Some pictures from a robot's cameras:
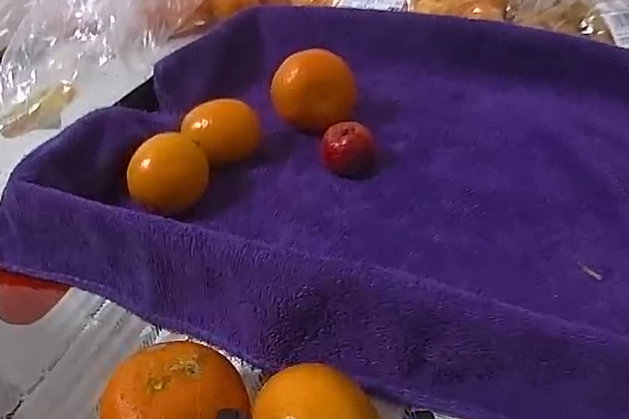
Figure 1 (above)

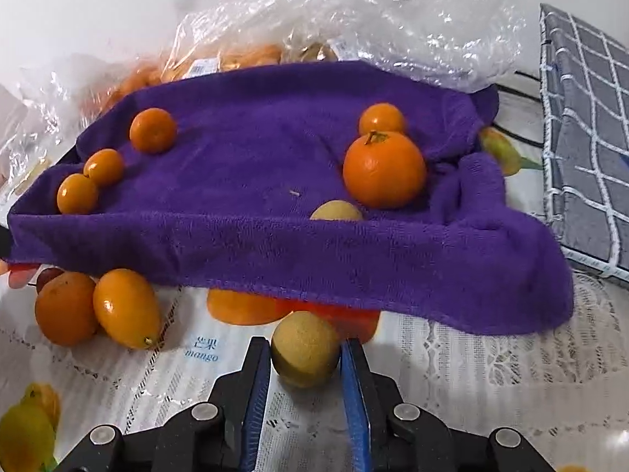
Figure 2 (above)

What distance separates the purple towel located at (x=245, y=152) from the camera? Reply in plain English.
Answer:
The depth is 235 mm.
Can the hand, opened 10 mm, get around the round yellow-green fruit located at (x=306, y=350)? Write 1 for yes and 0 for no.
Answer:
0
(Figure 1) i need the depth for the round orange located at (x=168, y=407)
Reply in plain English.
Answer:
129 mm or so.
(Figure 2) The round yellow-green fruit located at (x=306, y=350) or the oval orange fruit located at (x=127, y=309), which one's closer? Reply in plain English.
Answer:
The round yellow-green fruit is closer.
